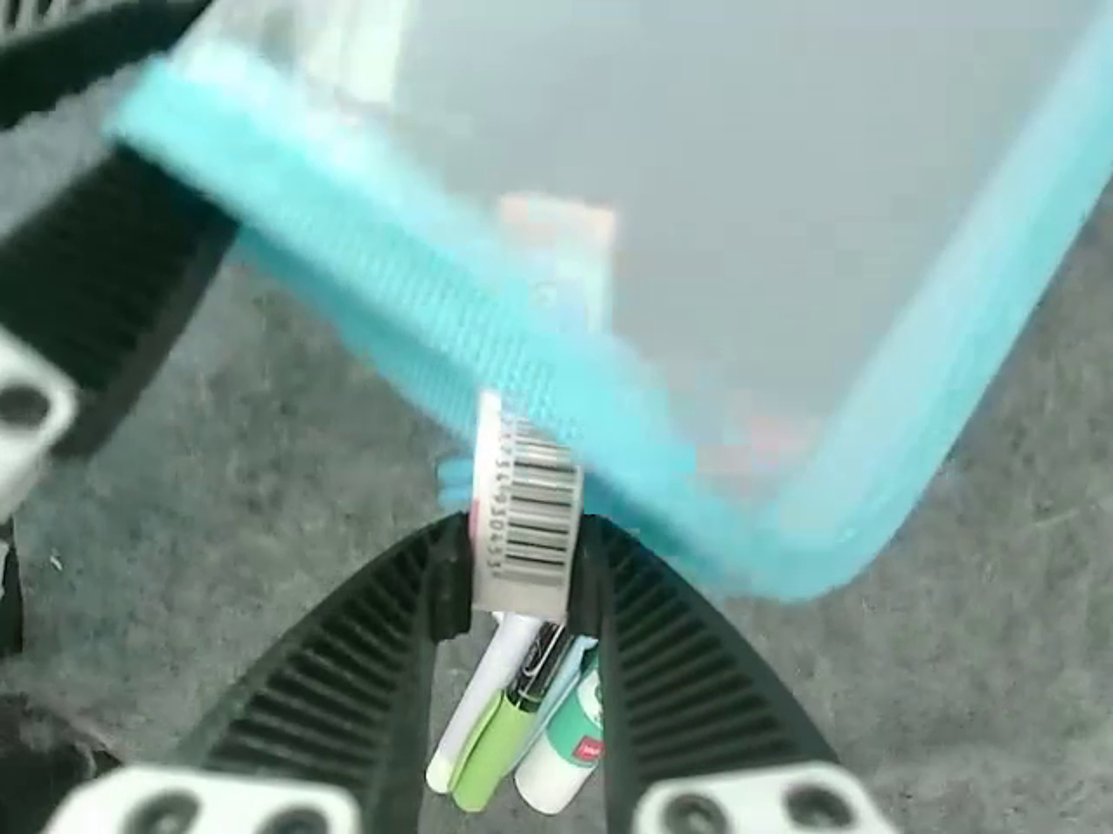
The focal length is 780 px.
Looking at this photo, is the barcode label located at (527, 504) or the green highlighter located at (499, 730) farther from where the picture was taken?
Probably the green highlighter.
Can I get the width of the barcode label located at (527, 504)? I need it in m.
The barcode label located at (527, 504): about 0.017 m.
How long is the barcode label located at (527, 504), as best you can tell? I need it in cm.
Looks like 3.2 cm.
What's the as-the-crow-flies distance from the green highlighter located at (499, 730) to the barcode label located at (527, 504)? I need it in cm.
Roughly 14.5 cm in a straight line.
